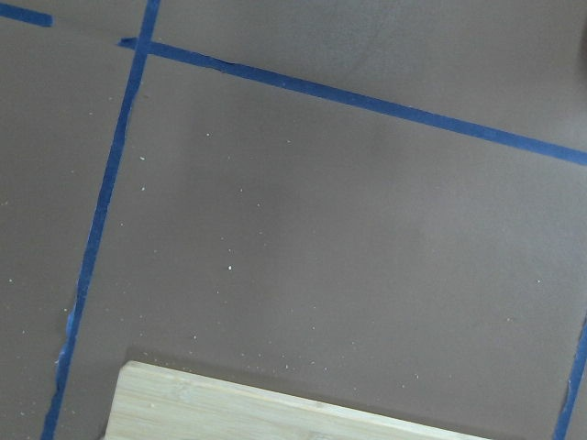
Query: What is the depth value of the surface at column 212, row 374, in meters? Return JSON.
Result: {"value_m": 0.339}
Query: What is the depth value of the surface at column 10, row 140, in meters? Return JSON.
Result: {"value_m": 0.330}
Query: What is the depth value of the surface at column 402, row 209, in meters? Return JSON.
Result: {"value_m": 0.338}
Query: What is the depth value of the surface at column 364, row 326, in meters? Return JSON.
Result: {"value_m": 0.341}
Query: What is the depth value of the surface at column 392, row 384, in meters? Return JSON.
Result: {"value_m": 0.343}
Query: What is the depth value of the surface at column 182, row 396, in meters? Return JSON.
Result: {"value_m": 0.324}
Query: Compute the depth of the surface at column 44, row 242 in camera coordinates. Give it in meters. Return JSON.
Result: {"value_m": 0.333}
